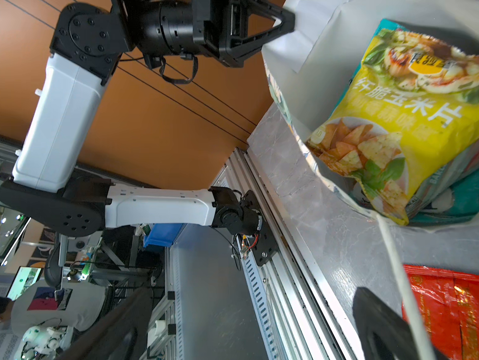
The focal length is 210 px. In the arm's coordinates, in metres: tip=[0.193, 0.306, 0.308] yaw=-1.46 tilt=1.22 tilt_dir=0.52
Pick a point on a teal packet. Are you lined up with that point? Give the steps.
Teal packet: pixel (461, 192)
Going straight down, the gripper lands at: (419, 311)
Gap right in the image ≈ 0.089 m
Gap up in the image ≈ 0.086 m
Image right, in the arm's axes = (cos(yaw), sin(yaw)) = (cos(-1.46), sin(-1.46)) = (0.111, -0.994)
Image up, in the arm's axes = (-sin(yaw), cos(yaw)) = (0.994, 0.111)
Move = gap right × image right + gap up × image up = 0.089 × (0.111, -0.994) + 0.086 × (0.994, 0.111) = (0.095, -0.079) m
Target = tip + move = (0.193, 0.306) + (0.095, -0.079) = (0.288, 0.227) m
Distance to move = √(0.095² + (-0.079)²) = 0.124 m
Lined up (within 0.02 m)? 0.124 ≥ 0.02, so no
